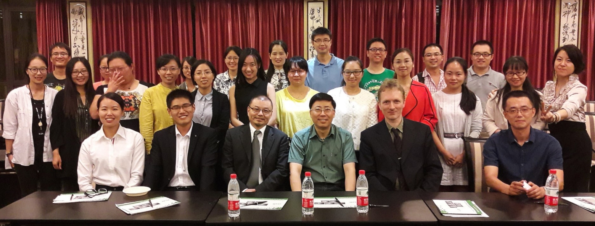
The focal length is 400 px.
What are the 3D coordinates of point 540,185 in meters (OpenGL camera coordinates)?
(1.31, -0.39, -2.16)

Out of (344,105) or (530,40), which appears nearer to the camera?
(344,105)

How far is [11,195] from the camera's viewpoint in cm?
344

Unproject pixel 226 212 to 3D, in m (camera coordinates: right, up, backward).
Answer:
(-0.31, -0.44, -1.76)

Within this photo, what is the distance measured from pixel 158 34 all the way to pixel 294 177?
13.1 feet

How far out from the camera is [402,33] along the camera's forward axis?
5.38 meters

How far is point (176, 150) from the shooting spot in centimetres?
252

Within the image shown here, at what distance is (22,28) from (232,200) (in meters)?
5.63

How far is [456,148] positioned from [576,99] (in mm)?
825

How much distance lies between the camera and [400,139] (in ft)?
7.92

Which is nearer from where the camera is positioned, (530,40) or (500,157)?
(500,157)

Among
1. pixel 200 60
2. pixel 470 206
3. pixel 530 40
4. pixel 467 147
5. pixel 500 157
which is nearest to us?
pixel 470 206

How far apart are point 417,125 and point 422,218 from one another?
88 centimetres

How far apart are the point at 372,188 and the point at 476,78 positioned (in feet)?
5.45

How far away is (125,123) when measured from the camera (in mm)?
2908

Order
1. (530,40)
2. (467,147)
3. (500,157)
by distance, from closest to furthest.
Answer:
(500,157), (467,147), (530,40)

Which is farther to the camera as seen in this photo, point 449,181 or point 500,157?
point 449,181

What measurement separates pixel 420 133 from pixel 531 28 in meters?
3.98

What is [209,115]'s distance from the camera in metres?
2.97

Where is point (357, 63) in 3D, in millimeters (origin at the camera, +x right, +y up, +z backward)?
(427, 354, -2832)

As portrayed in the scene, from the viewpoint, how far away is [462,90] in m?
2.82

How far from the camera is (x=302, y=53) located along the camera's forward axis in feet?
18.1

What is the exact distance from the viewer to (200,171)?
2561 mm
